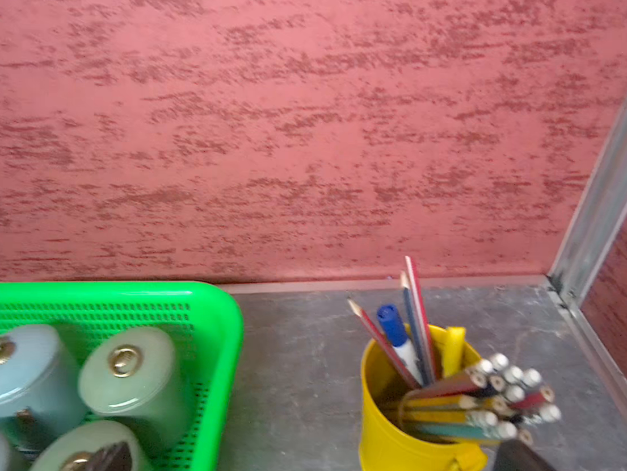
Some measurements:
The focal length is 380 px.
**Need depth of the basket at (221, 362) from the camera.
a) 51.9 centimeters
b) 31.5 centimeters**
b

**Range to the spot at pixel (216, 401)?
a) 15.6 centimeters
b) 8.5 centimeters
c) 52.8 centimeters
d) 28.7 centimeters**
d

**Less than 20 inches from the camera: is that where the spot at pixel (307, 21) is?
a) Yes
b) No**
a

